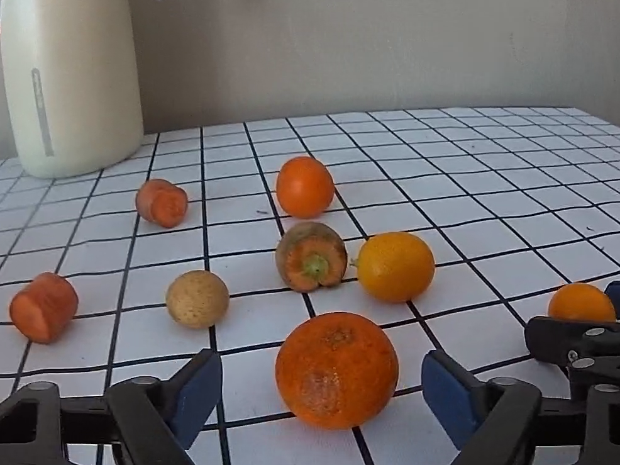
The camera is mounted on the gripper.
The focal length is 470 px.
Q: Toward which side of the frame must the round tan fruit at x=197, y=299 be moved to get to the cream thermos jug? Say left or right.
A: Left
Q: For a robot that picked up the round tan fruit at x=197, y=299, which way would it carry it to reach the yellow-orange fruit at x=395, y=265, left or right in the frame?
A: Right
Q: In the frame, which way do you look from the cream thermos jug to find the round tan fruit at x=197, y=299: down or up?
A: Down
